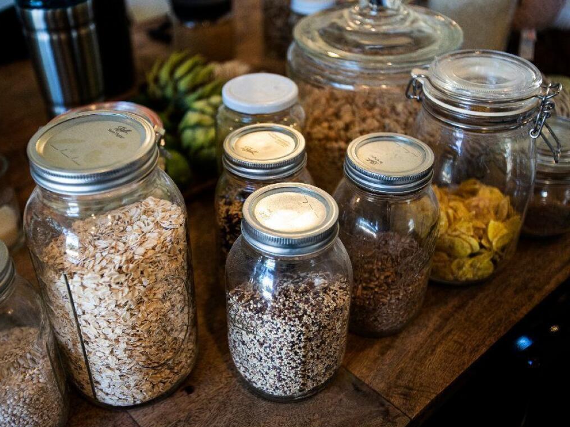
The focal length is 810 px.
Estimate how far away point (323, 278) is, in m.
0.585
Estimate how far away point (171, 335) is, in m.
0.611
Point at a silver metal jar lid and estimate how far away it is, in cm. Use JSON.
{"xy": [92, 152], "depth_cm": 55.5}
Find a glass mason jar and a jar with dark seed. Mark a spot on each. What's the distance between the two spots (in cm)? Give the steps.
Glass mason jar: at (112, 256), depth ≈ 55.6 cm
Jar with dark seed: at (288, 292), depth ≈ 57.8 cm
Difference in the image plane ≈ 12.6 cm
Depth difference = 57.8 - 55.6 = 2.2 cm
Total distance = √(difference in the image plane² + depth difference²) = √(12.6² + 2.2²) = 12.8 cm
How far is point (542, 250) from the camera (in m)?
0.765
